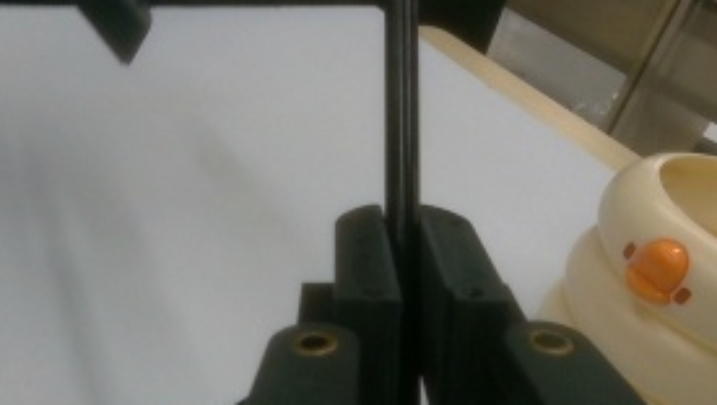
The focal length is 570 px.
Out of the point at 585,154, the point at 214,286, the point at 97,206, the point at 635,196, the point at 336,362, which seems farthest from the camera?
the point at 585,154

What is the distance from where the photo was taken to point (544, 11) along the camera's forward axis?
1.599 m

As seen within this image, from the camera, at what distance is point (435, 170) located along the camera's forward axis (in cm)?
37.6

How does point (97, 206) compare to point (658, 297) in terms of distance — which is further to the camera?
point (97, 206)

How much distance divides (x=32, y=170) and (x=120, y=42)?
0.127 m

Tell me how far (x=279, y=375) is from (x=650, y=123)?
1705mm

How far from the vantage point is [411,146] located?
0.105 m

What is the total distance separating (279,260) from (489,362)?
0.212 meters

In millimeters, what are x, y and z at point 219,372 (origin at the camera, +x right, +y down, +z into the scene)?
(-55, 68, 221)

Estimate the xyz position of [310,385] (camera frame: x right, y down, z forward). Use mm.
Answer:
(-5, 20, 62)

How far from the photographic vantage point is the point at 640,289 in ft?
0.624

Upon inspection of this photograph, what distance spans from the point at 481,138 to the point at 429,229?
34.2cm

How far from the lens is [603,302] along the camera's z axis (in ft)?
0.695

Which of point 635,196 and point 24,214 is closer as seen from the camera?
point 635,196

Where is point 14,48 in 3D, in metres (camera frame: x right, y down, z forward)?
(-0.241, -0.108, 0.389)

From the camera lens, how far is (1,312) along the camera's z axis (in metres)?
0.222

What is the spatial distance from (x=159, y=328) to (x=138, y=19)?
123 millimetres

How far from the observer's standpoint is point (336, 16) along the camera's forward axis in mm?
567

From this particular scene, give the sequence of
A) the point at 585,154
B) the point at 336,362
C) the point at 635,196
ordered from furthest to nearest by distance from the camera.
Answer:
the point at 585,154
the point at 635,196
the point at 336,362

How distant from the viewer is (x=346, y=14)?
22.72 inches

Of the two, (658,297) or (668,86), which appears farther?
(668,86)

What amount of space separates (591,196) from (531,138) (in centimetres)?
7.4

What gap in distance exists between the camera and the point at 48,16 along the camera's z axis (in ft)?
1.431
